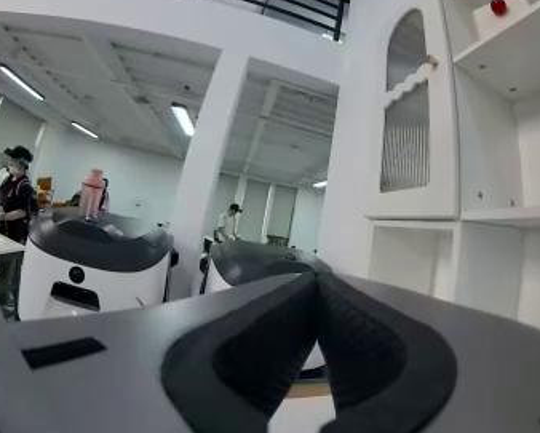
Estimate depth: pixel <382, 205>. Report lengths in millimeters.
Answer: 542 millimeters.
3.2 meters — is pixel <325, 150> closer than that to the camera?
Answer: No.
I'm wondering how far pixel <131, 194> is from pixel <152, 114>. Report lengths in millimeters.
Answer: 3332 millimeters.
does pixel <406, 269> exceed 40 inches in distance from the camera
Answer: No.
